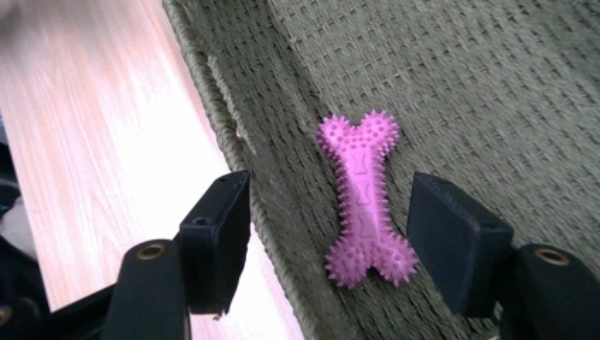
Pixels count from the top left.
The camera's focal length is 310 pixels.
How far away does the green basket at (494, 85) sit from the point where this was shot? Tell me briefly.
Close to 0.225 metres.

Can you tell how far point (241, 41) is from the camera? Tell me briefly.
0.276 metres.

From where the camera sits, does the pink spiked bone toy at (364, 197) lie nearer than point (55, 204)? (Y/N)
Y.

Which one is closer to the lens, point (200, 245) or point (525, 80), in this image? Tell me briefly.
Point (200, 245).

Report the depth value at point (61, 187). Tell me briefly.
Close to 0.289 metres.

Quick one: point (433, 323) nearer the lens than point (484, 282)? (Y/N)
N.

